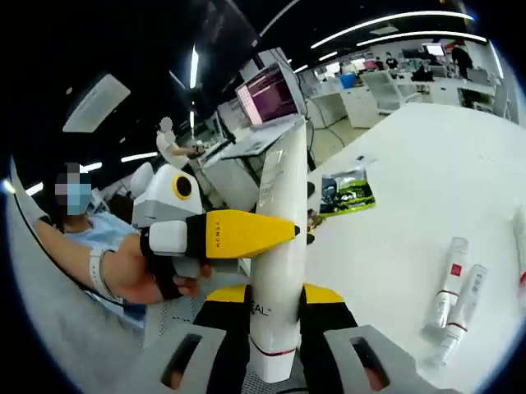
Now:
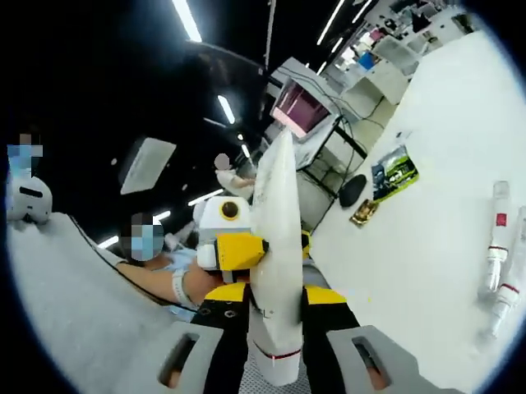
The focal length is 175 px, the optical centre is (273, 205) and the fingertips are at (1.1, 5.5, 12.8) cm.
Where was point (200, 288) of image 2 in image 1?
[122, 276]
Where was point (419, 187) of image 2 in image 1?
[372, 215]
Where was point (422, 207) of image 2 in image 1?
[374, 236]
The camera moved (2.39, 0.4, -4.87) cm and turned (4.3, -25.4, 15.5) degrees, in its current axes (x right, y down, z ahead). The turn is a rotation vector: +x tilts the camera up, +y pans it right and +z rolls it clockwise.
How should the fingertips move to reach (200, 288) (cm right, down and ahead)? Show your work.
Same point in image 1: (122, 276)
Lens distortion: too large to triangulate
Depth ≈ 20.8 cm
Right of the camera ≈ -10.2 cm
Down from the camera ≈ 11.5 cm
From the fingertips = (right, down, depth) - fingertips = (-10.2, 11.5, 20.8) - (1.1, 5.5, 12.8) = (-11.3, 6.0, 8.0) cm
Between the fingers? no
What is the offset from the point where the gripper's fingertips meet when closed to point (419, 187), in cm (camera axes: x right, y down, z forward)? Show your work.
Same point in image 1: (372, 215)
Lens distortion: too large to triangulate
Depth ≈ 21.7 cm
Right of the camera ≈ 24.6 cm
Down from the camera ≈ -3.1 cm
From the fingertips = (right, down, depth) - fingertips = (24.6, -3.1, 21.7) - (1.1, 5.5, 12.8) = (23.5, -8.6, 8.9) cm
Between the fingers? no
